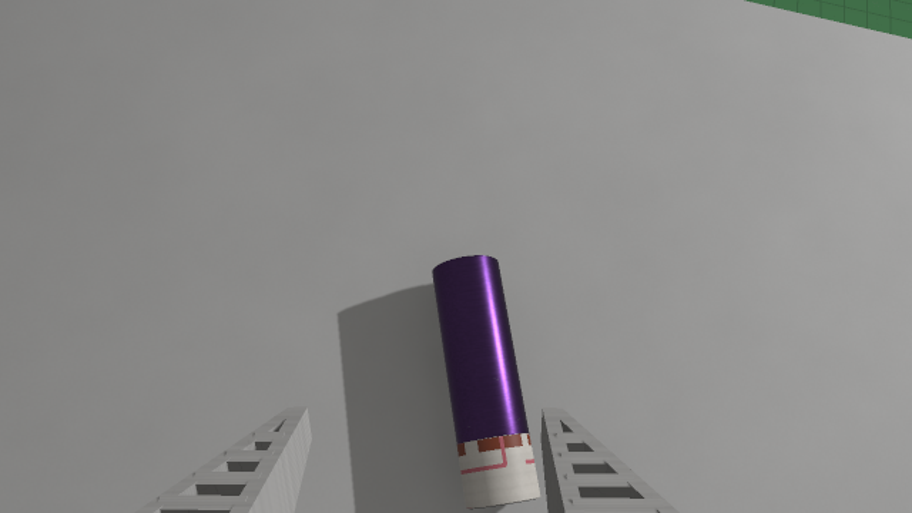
> how far sideways is the battery from the tool tip
In centimetres, please.
Right by 1.2 centimetres
> Estimate the gripper-frame move that brings the fingertips to the point at (844, 52). In centimetres, please.
Right by 15.4 centimetres, up by 4.5 centimetres, forward by 17.2 centimetres
> Determine the left-right offset of the point at (523, 183) from the fingertips. In centimetres, please.
Right by 2.6 centimetres
> Hey, is the point at (794, 406) within 30 centimetres of your fingertips right now? (Y/N)
Y
> How far must the jaws travel forward to reach the level of the battery, in centimetres?
5.0 centimetres
> How far ahead, along the approach direction, is the point at (523, 183) from the gripper fingers, in centimetres?
11.8 centimetres
